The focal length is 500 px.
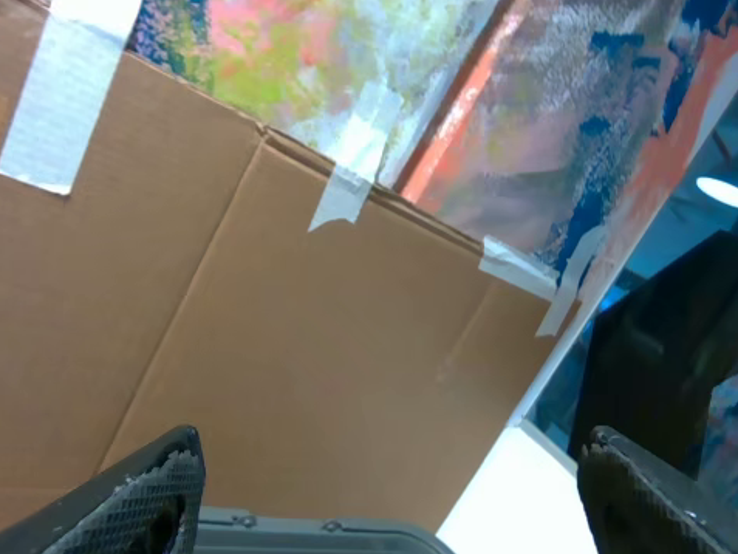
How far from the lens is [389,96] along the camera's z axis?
511 mm

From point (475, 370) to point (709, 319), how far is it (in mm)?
358

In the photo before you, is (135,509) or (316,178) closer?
(135,509)

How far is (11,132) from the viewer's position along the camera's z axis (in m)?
0.37

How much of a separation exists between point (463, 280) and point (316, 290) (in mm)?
210

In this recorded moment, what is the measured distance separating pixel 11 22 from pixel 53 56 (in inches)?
1.13

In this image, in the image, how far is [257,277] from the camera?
0.52 metres

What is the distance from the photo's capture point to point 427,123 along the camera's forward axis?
0.54m

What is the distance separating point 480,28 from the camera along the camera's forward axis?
526mm

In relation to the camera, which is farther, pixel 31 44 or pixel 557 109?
pixel 557 109

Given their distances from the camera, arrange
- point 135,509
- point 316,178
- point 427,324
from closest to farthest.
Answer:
point 135,509, point 316,178, point 427,324

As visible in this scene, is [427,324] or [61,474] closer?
[61,474]

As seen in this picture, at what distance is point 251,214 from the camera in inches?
19.21

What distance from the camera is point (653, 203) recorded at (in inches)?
31.24

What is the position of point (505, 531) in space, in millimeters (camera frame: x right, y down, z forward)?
(228, 426, 826)

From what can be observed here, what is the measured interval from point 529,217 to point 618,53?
23.3 centimetres

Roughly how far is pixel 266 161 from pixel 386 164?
133 millimetres

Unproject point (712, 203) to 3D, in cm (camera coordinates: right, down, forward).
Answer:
(56.8, -12.1, 80.2)

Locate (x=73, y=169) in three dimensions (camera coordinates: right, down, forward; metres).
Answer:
(-0.232, -0.085, 0.402)

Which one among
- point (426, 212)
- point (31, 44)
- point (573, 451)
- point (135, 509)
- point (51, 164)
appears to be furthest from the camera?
point (573, 451)

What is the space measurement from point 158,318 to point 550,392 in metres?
0.67

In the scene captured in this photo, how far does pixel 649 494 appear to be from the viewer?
69 mm

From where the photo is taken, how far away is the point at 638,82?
26.22 inches
